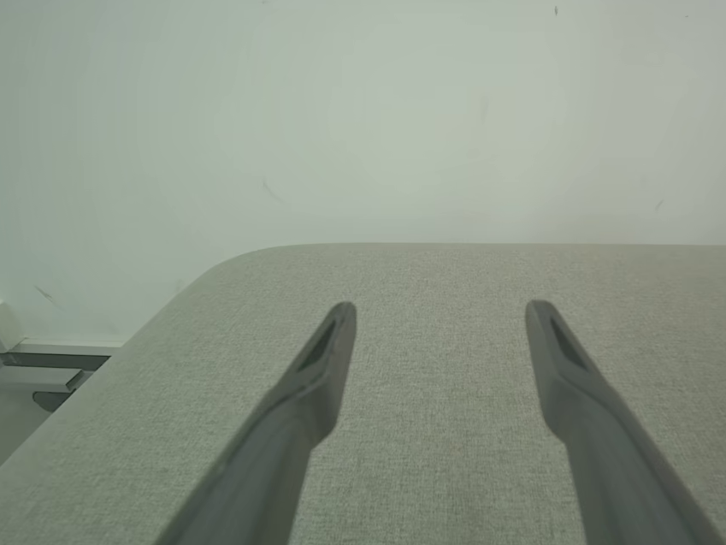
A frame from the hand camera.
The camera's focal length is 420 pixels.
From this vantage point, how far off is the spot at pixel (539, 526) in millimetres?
186 millimeters
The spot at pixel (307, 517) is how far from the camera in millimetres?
215 millimeters
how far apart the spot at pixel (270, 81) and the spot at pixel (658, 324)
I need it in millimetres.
544 millimeters
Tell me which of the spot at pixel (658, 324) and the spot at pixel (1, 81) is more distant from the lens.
The spot at pixel (1, 81)
